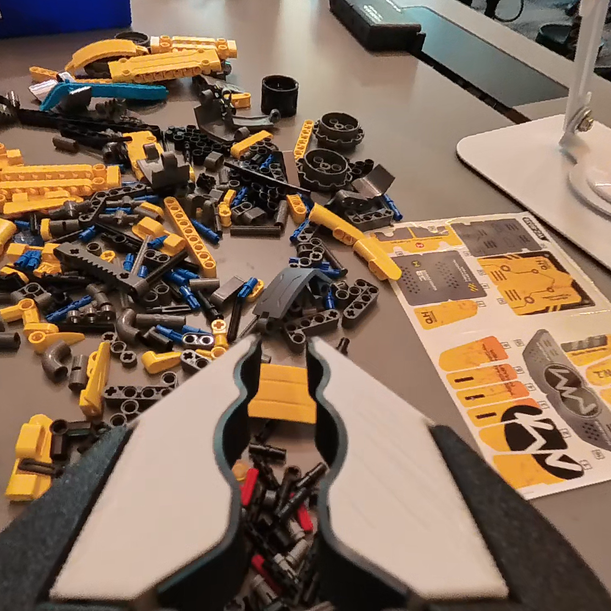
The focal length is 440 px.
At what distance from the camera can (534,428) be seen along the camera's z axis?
0.677 feet

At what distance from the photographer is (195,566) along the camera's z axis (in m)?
0.06

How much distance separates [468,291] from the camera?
0.27m

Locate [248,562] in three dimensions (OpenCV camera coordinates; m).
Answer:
(-0.020, 0.095, 0.145)

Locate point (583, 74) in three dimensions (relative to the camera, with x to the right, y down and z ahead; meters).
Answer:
(0.195, -0.152, 0.355)

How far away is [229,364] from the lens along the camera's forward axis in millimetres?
116

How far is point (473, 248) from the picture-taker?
30.3 centimetres

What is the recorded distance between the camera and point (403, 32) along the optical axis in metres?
0.52

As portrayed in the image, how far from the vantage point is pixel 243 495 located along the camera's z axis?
163 millimetres

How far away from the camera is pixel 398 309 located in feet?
0.84
